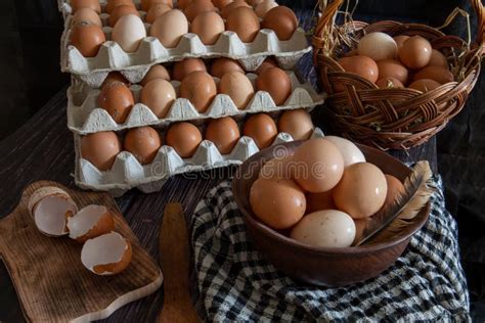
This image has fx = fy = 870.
Please identify which of pixel column 197, row 146 and the bird feather seen at column 400, row 206 is nearest the camera.
Answer: bird feather seen at column 400, row 206
How far is the brown egg seen at column 360, row 190 away from the white egg seen at column 325, row 229 (centimetres)? Number only.
Answer: 4.9
So how far away from us is the brown clay bowl seen at column 322, row 258 in this picture (centimetres)? Number only.
Answer: 76.4
How far into the scene is the white egg seen at column 325, row 229, counting from the camera (centimetres)? Number only.
Answer: 76.7
